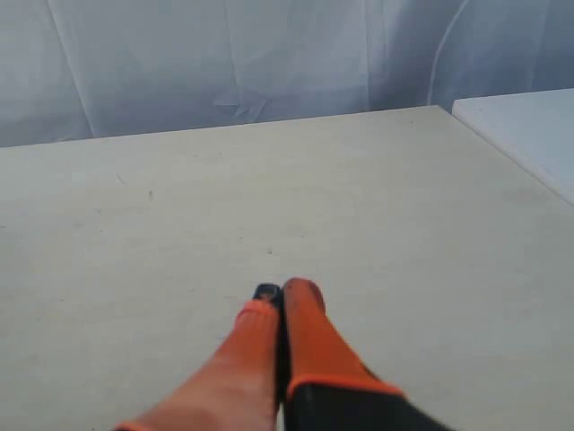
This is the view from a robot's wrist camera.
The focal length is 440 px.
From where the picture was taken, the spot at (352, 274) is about 38.8 cm away.
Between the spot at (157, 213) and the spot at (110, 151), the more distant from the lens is the spot at (110, 151).
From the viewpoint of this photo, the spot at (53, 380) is 31.2 cm away.
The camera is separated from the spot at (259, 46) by 68.8 cm.
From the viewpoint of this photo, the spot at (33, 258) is 42.6 cm away.
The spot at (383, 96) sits 76.6 cm from the camera.
